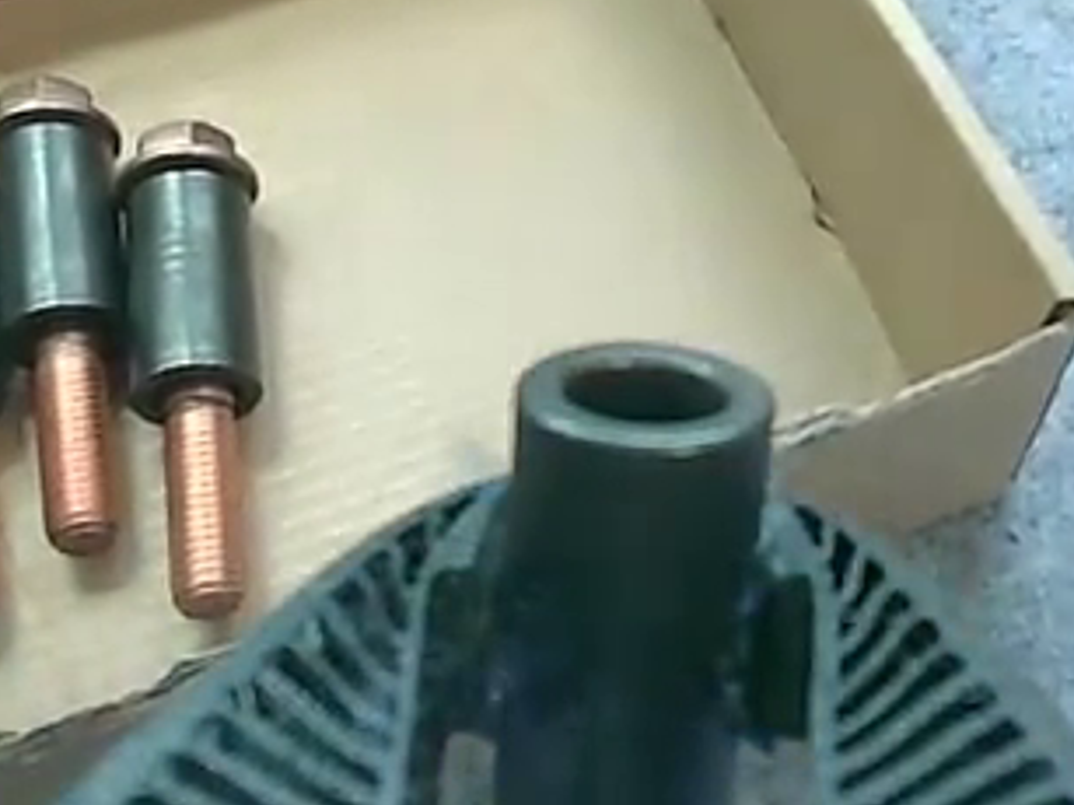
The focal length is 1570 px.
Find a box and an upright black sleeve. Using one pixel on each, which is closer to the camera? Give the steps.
Box: at (397, 155), depth ≈ 25.9 cm
Upright black sleeve: at (634, 593), depth ≈ 11.4 cm
Compare the depths: 11.4 < 25.9
Closer to the camera: upright black sleeve
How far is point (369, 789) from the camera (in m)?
0.092
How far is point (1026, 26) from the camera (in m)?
0.285
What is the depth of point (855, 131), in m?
0.234
